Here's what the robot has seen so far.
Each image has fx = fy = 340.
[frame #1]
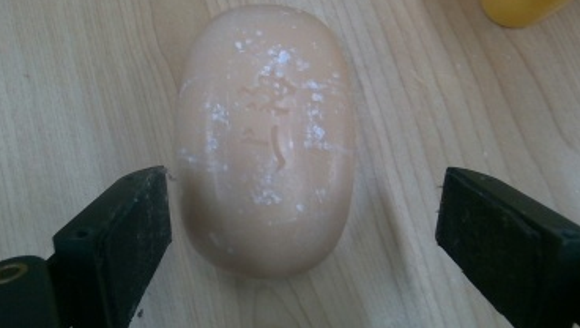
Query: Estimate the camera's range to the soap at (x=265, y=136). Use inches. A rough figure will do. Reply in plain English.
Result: About 4 inches.
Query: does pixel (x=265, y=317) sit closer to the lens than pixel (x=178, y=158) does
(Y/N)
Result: N
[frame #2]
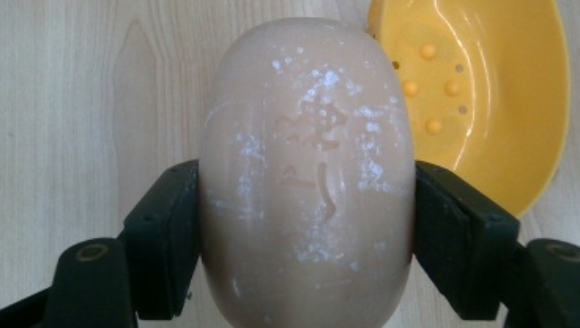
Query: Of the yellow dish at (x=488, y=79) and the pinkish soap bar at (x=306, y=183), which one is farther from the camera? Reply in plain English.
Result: The yellow dish is the more distant one.
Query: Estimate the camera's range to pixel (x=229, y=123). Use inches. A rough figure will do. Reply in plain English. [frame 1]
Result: Roughly 4 inches from the viewpoint.
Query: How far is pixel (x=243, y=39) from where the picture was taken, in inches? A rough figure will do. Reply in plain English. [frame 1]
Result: Looks like 4 inches.
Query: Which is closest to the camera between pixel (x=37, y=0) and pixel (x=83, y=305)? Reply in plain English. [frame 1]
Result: It looks like pixel (x=83, y=305) is nearer.
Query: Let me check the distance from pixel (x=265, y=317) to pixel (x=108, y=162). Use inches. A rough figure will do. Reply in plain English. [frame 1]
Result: Close to 3 inches.
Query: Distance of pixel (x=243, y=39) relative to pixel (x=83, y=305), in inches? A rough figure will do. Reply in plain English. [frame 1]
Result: roughly 3 inches
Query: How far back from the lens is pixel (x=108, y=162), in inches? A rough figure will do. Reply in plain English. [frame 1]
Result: Looks like 5 inches.
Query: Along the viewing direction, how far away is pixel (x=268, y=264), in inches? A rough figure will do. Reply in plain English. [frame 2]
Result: Looks like 3 inches.
